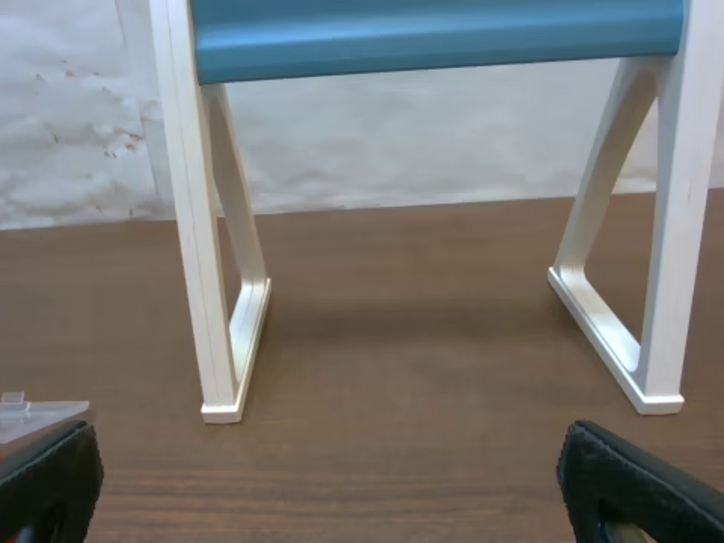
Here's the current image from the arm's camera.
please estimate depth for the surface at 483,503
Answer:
27.2 cm
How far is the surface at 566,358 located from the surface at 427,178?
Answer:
30.2 cm
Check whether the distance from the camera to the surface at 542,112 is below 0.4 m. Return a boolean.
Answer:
false
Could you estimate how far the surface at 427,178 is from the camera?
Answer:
60.7 cm
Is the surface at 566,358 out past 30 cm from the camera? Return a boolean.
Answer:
true
